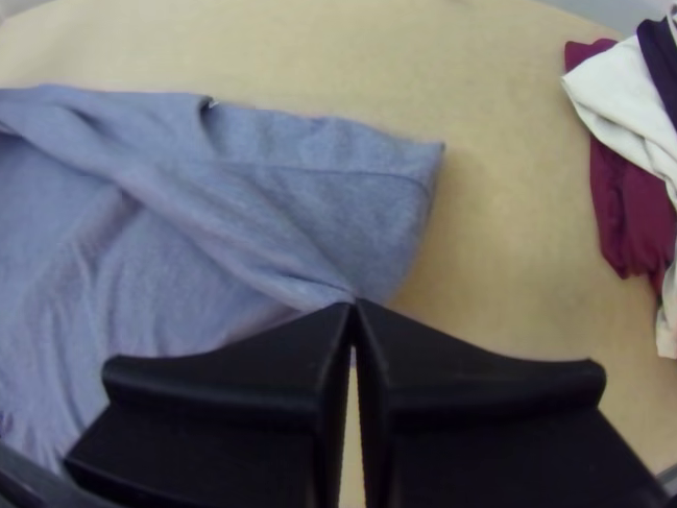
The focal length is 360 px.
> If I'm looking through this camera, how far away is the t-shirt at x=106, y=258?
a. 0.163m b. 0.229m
b
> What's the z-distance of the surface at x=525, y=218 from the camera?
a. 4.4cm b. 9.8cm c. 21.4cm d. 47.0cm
c
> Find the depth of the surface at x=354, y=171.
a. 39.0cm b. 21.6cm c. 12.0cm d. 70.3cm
b
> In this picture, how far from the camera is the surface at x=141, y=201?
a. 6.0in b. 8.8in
b
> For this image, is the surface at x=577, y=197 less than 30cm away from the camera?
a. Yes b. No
a
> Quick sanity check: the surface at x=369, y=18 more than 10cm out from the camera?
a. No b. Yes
b
